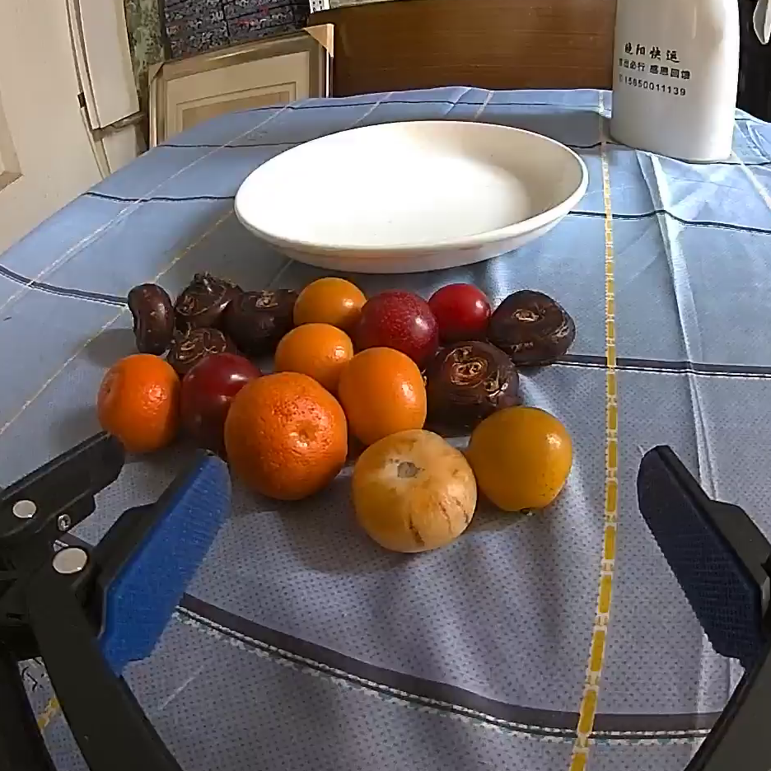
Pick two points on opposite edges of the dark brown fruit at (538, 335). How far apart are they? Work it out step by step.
Actual size ≈ 3.9 cm
Endpoints: (502, 302), (561, 356)
Size in the image = √((561 - 502)² + (356 - 302)²) = 80 px
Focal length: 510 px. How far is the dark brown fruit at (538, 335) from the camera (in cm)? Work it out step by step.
Depth = focal length × actual size / size in the image = 510 × 3.9 / 80 = 24.9 cm
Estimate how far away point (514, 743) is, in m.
0.101
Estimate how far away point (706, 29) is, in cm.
38.2
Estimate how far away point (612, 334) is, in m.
0.250
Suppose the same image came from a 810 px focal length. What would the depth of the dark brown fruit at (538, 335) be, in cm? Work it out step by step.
Depth = focal length × actual size / size in the image = 810 × 3.9 / 80 = 39.5 cm
